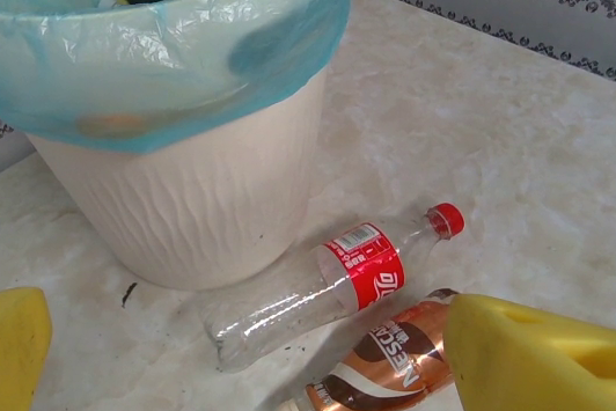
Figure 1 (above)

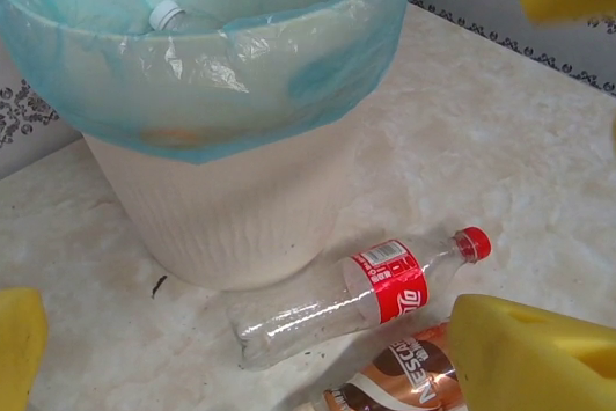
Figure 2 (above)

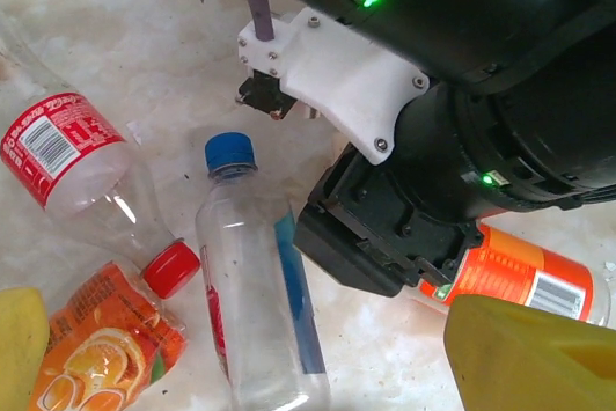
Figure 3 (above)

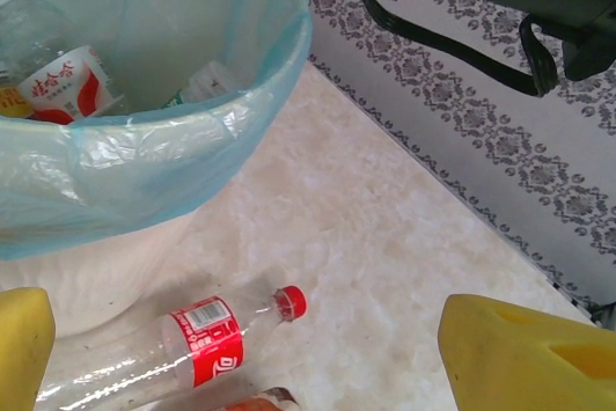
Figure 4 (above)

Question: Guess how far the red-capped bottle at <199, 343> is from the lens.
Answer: About 35 centimetres

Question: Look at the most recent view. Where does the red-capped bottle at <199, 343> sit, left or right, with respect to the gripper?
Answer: Left

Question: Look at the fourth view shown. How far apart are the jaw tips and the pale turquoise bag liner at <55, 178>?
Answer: About 10 centimetres

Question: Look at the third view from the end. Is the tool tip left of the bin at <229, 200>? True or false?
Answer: False

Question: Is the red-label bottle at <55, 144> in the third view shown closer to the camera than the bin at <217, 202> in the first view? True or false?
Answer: True

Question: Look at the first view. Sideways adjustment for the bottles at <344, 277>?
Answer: 8 centimetres to the right

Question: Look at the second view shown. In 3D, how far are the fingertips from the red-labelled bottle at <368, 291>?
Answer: About 31 centimetres

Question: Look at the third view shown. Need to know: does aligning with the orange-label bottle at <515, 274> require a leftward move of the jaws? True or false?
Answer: False

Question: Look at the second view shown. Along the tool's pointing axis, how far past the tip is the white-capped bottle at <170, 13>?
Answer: About 39 centimetres

